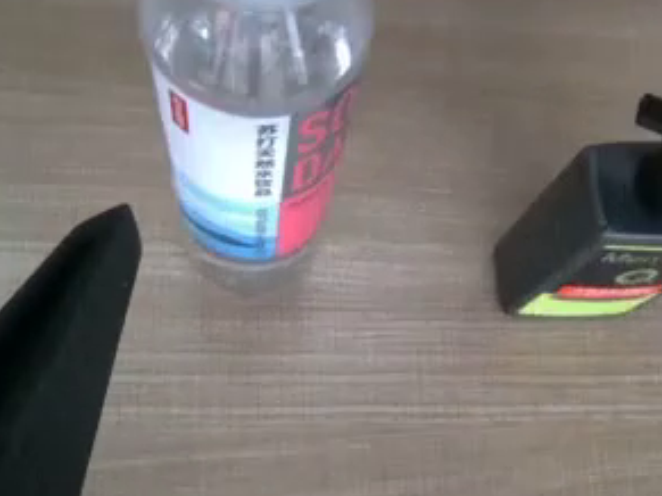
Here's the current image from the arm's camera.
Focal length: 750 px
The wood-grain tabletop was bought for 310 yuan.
(1) What is the depth value of the spot at pixel [249, 108], in cm?
Solution: 18.9 cm.
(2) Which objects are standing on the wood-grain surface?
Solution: clear plastic bottle, black container
(3) So is the spot at pixel [533, 453] further from the camera than 19 cm, would you say?
Solution: Yes.
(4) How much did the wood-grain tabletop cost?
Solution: The tabletop cost 310 yuan.
(5) is the spot at pixel [346, 422] closer than 20 cm to the camera
Solution: No.
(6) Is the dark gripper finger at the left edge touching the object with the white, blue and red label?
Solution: No, there is a visible gap between them.
(7) How far does the camera sit from the black bottle at pixel [610, 249], in cm?
Solution: 24.6 cm.
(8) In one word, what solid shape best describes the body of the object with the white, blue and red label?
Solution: cylinder
